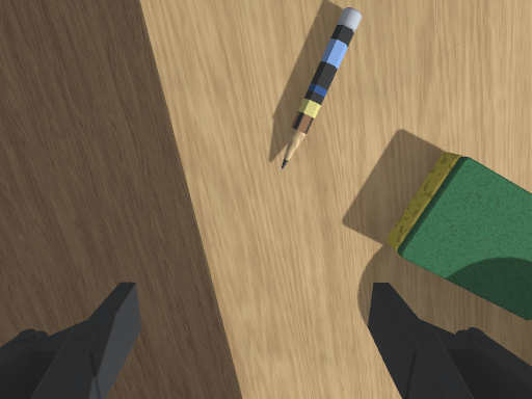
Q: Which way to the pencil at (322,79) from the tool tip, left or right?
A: Right, judging by the image.
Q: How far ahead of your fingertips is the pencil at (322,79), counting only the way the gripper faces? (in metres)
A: I'd say 0.082 m.
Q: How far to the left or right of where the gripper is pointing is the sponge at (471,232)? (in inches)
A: 5.1 in to the right.
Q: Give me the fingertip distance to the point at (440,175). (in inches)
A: I estimate 5.5 in.
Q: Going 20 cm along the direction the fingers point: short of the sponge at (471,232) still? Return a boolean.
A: false
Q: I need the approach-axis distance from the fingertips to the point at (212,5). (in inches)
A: 3.7 in from the fingertips.
